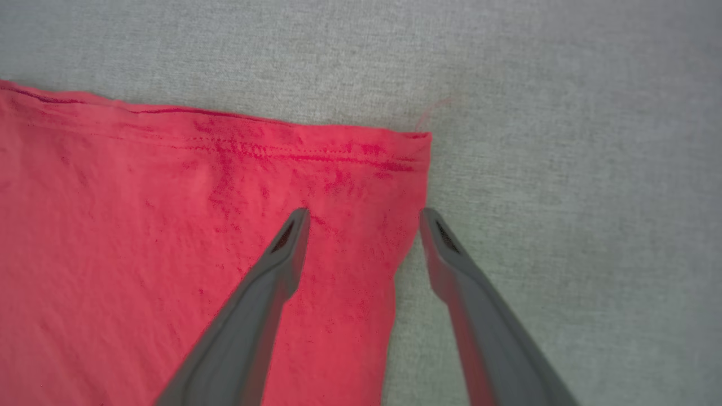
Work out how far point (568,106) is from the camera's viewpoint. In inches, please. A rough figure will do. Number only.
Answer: 5
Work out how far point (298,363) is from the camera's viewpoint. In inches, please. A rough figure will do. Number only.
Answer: 6
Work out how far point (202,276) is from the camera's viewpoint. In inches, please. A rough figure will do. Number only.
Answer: 6
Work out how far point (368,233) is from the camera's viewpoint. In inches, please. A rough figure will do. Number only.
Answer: 6
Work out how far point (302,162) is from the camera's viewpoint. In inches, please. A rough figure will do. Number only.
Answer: 6
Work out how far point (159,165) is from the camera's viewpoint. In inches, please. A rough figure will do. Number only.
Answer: 6
